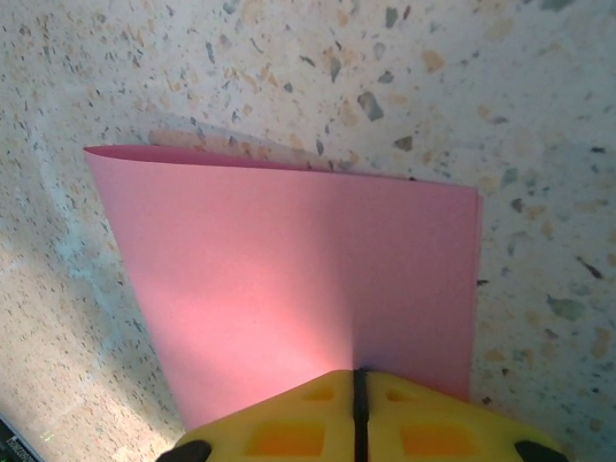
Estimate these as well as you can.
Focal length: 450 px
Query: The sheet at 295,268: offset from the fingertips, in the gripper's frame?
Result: Left by 13 mm, up by 26 mm, forward by 7 mm.
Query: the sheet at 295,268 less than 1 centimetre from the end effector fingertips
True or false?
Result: False.
